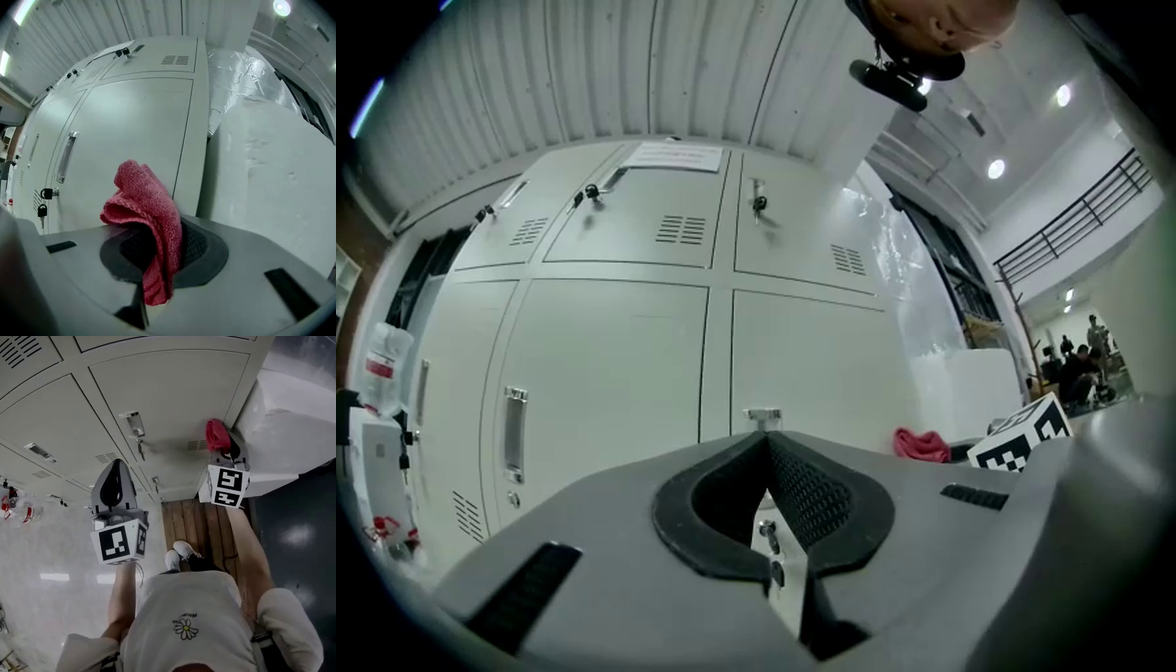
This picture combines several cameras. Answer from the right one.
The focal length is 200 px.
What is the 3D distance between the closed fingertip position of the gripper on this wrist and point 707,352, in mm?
128

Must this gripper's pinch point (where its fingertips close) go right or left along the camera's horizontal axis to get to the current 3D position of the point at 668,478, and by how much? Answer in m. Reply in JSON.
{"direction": "left", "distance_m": 0.042}

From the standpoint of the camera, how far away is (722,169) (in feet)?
1.17

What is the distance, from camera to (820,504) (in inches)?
2.42

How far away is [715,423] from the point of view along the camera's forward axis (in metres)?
0.19

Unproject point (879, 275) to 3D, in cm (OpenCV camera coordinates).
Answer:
(23.6, -11.5, 35.0)

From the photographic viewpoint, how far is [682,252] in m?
0.25

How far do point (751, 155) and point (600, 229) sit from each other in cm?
42.2

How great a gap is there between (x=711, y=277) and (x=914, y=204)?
460.5 cm

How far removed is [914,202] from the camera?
9.128ft

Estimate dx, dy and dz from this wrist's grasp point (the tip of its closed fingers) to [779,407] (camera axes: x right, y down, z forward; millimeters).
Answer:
(14, 28, 102)

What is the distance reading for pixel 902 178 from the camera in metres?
2.44

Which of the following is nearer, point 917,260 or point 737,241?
point 737,241

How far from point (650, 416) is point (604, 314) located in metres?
0.13

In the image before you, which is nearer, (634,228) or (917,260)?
(634,228)

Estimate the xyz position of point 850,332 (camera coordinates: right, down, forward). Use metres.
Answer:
(0.130, -0.002, 0.276)

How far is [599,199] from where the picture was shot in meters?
0.25

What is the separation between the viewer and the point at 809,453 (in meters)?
0.08

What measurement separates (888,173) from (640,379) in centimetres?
419.1

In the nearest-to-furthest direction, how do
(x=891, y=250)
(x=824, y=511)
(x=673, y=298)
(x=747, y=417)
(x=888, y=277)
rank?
(x=824, y=511) < (x=747, y=417) < (x=673, y=298) < (x=888, y=277) < (x=891, y=250)

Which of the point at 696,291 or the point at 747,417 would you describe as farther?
the point at 696,291

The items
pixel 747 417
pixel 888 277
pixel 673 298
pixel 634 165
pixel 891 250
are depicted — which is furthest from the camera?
pixel 891 250

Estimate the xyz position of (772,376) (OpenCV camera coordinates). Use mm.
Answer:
(14, 49, 223)

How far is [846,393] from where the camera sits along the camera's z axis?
0.24 metres

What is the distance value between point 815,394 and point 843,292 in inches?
6.80

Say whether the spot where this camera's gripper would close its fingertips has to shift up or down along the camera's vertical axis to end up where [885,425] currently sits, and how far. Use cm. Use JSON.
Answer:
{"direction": "down", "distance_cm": 7.5}

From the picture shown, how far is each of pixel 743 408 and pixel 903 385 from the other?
25.3 centimetres
